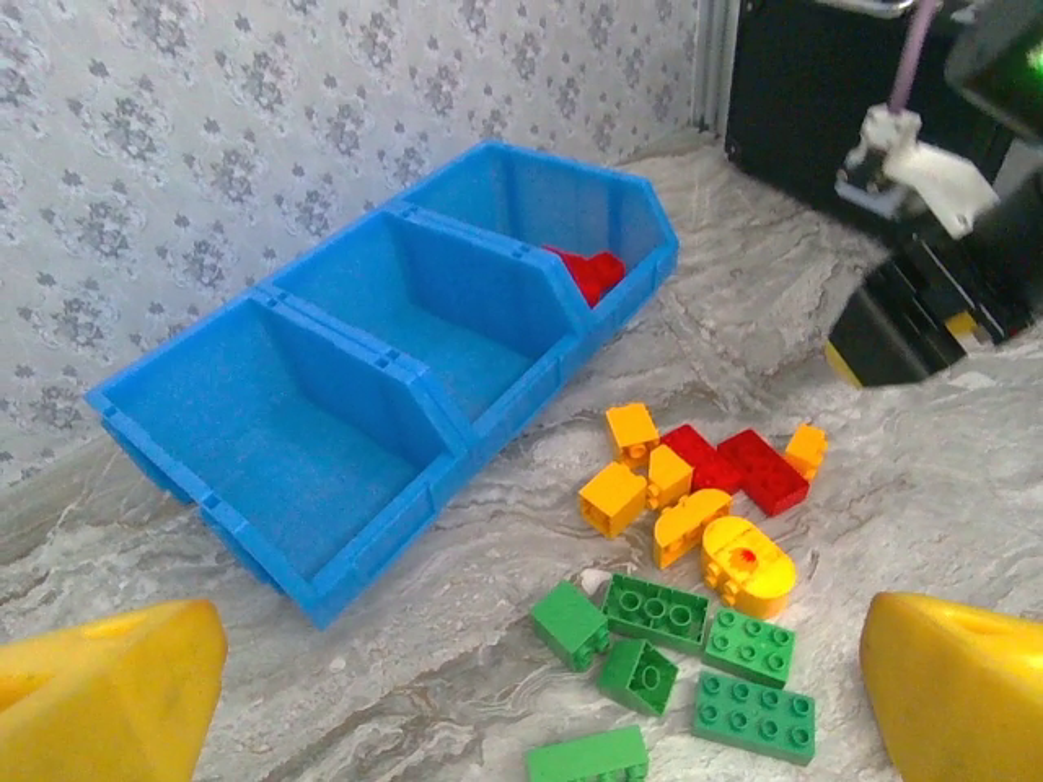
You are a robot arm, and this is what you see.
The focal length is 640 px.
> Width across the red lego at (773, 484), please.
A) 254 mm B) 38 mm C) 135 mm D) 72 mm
B
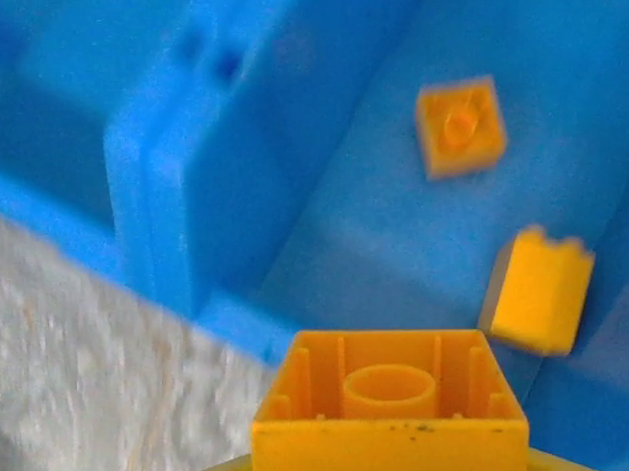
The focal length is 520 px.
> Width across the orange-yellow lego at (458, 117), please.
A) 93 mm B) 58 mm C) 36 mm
C
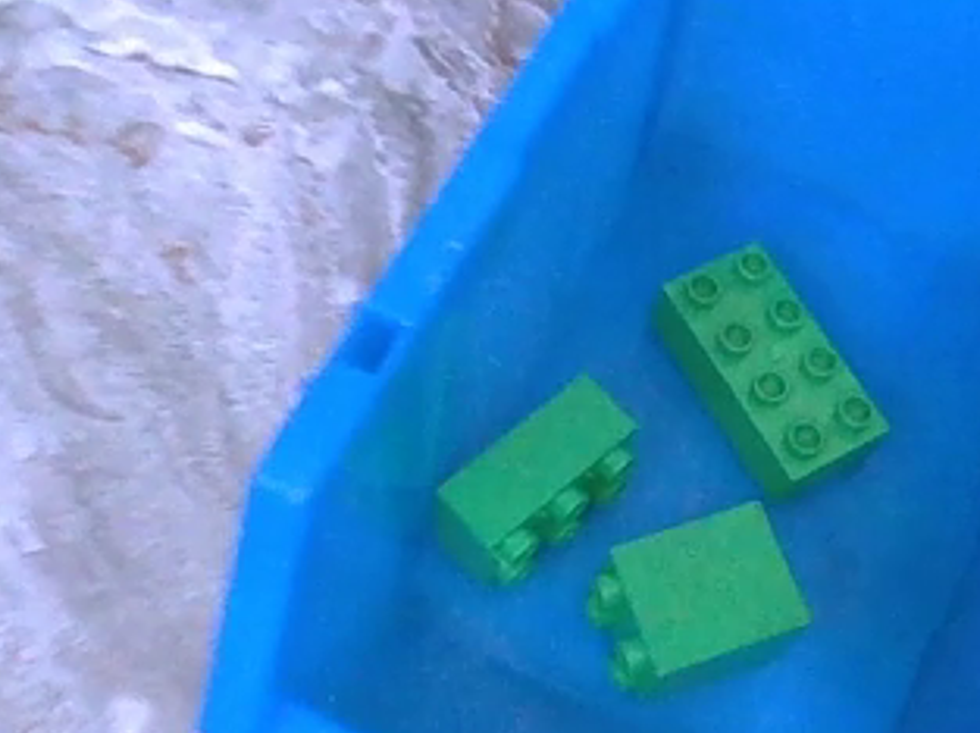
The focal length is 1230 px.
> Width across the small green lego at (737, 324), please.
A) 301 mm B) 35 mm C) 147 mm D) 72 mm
B
